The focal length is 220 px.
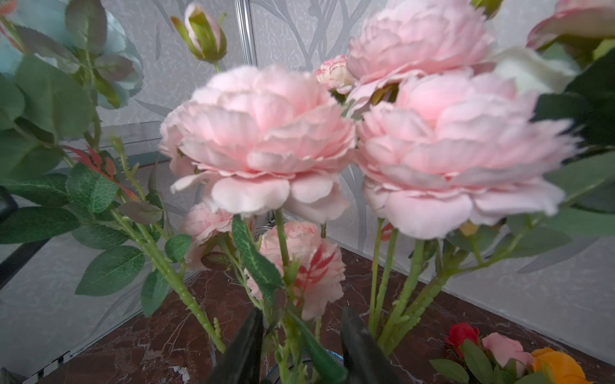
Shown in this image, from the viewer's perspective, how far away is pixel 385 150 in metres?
0.077

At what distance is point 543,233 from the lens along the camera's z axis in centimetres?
11.0

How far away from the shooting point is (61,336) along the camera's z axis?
502 millimetres

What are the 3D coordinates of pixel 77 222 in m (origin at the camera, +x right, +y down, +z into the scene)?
(-0.153, 0.019, 0.149)

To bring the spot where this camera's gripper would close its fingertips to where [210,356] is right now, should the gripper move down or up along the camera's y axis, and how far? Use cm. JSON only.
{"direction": "down", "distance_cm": 25.3}

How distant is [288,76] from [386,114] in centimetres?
3.7

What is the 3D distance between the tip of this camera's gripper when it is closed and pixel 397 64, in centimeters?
11.3

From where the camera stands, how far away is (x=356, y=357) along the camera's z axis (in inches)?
2.71

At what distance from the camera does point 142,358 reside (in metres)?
0.439

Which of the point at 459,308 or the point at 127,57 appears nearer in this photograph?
the point at 127,57

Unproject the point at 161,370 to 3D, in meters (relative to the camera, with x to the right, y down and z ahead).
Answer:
(-0.265, 0.319, 0.417)

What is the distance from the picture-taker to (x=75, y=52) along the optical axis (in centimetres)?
15.2

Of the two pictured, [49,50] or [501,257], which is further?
[49,50]

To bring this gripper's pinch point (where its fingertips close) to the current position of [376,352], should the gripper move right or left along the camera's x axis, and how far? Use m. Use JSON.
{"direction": "right", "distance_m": 0.025}

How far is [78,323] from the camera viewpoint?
52.1 cm

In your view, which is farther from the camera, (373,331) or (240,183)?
(373,331)

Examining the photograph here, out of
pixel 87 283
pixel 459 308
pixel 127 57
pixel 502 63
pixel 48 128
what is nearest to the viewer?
pixel 502 63

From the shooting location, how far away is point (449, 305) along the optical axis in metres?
0.482

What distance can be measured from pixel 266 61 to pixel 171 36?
25.5 cm

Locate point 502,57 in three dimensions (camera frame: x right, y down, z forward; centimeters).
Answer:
(9.1, -5.7, 9.7)

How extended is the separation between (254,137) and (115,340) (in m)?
0.644

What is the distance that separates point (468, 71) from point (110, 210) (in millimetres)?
220

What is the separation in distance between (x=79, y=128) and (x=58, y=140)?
13mm

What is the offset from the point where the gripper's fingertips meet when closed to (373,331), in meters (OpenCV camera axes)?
(0.054, 0.042, 0.061)

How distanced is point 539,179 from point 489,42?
62mm

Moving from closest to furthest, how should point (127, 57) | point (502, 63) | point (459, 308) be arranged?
1. point (502, 63)
2. point (127, 57)
3. point (459, 308)

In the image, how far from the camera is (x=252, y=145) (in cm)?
7.2
